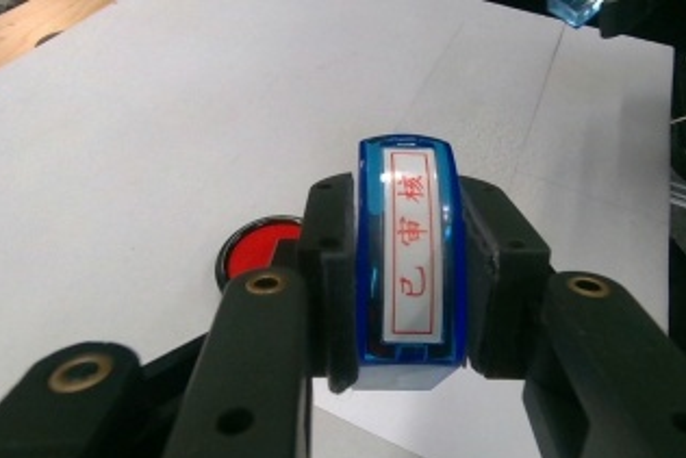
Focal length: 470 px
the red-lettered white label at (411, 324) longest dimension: 43 mm
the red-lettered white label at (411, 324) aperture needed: 11 mm
